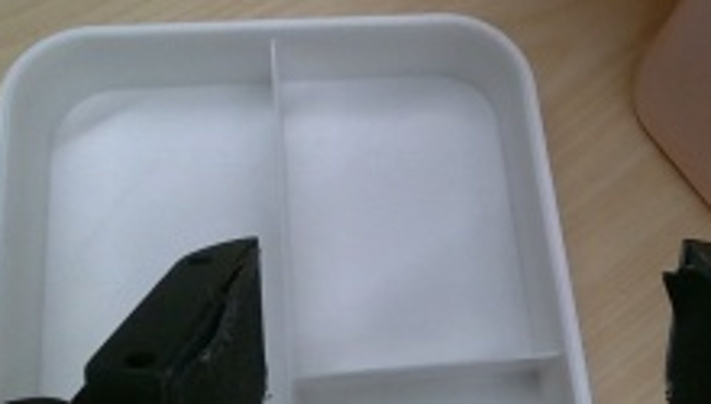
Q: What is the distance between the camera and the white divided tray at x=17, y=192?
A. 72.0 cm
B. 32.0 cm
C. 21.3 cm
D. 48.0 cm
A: C
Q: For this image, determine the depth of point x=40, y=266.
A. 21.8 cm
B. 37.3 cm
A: A
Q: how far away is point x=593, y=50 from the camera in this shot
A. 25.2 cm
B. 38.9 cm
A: A
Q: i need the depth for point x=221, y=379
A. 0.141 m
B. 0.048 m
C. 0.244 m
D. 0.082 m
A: D
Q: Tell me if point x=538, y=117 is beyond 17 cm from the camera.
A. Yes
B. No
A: A
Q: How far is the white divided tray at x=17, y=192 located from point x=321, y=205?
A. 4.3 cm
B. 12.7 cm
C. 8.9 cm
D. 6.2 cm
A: C
